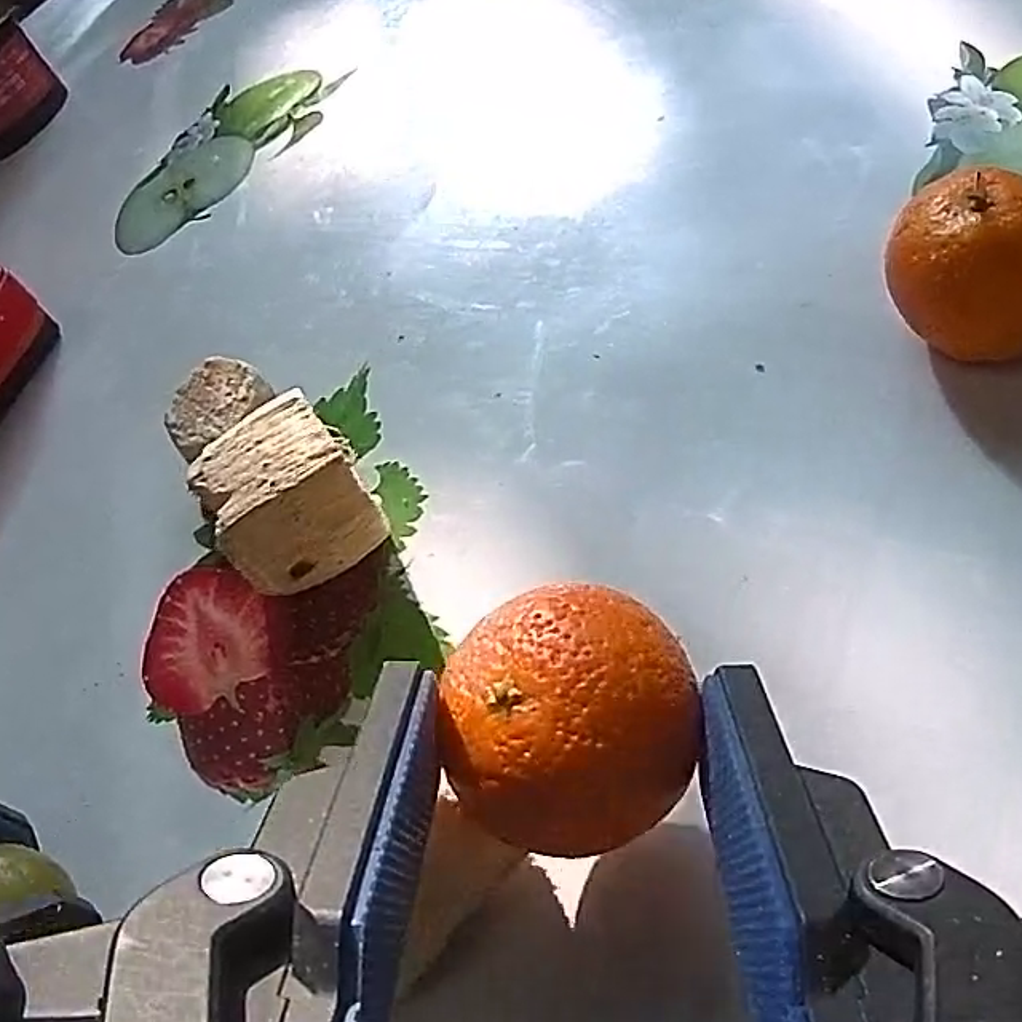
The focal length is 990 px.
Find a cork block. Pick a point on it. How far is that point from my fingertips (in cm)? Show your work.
Where the fingertips would meet: at (570, 710), depth ~ 12.9 cm
Cork block: at (293, 510), depth ~ 16.9 cm
Forward = object depth - fingertip depth = 16.9 - 12.9 = 4.0 cm
Right of the fingertips ~ -4.9 cm
Down from the fingertips ~ -2.4 cm
Distance = sqrt(forward**2 + right**2 + down**2) = sqrt(4.0**2 + (-4.9)**2 + (-2.4)**2) = 6.8 cm
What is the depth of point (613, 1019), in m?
0.125
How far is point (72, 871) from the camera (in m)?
0.168
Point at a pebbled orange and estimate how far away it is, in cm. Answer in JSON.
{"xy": [567, 697], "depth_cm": 11.5}
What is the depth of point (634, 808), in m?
0.116
